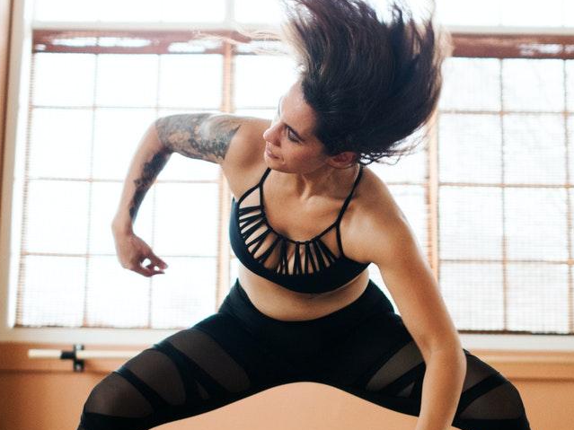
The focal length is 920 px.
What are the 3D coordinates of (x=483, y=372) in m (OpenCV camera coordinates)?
(0.40, 0.32, 1.84)

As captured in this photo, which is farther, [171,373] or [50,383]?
[50,383]

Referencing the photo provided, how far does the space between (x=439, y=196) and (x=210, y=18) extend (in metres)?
1.47

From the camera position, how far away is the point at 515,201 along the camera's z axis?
4540mm

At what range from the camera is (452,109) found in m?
4.65

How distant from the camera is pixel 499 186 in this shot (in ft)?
14.9

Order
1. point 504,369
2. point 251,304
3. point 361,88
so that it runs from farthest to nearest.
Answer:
point 504,369 > point 251,304 > point 361,88

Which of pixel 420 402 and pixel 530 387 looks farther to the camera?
pixel 530 387

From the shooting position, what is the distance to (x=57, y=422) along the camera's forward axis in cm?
422

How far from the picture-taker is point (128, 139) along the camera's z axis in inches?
182

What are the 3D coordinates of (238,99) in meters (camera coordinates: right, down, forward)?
(-0.24, -0.58, 4.65)

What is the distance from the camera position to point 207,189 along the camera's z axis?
458 centimetres

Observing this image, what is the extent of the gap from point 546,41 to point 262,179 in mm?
3193

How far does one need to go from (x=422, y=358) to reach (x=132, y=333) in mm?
2708

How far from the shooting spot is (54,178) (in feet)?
15.0

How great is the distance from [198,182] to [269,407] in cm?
117

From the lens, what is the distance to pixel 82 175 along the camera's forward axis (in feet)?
15.0

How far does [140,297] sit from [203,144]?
251 cm

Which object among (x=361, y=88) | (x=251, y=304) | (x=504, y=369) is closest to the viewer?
(x=361, y=88)

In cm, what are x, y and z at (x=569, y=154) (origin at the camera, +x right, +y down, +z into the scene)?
(141, -30, 460)

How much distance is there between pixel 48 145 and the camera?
4632 millimetres

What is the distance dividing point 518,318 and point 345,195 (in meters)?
2.80
